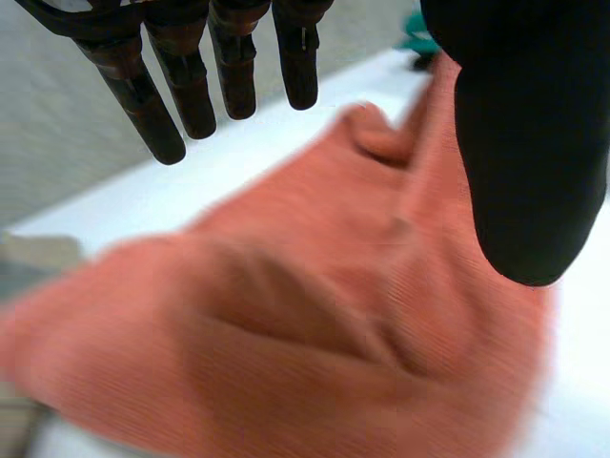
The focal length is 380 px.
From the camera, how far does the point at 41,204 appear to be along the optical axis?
1.998 feet

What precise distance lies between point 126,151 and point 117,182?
0.059 metres

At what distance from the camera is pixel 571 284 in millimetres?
272

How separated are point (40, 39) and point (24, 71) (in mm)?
51

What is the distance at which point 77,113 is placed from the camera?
594 mm

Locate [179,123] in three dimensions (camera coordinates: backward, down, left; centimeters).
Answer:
(-68.5, -19.9, 23.2)

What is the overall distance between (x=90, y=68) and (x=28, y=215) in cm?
25.7

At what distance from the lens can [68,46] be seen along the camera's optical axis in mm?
560

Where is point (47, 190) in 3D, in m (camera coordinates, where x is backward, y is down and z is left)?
(-0.607, -0.069, 0.424)

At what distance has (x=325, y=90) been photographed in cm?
74.0

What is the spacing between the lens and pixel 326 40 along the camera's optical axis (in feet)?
2.575

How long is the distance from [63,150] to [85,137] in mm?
39

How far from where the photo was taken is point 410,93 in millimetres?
581

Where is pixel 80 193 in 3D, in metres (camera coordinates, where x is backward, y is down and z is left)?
(-0.634, -0.067, 0.385)

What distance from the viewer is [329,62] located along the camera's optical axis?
806mm

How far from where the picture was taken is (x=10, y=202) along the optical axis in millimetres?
586

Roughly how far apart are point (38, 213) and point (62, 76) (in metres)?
0.221

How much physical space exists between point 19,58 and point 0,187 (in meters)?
0.194
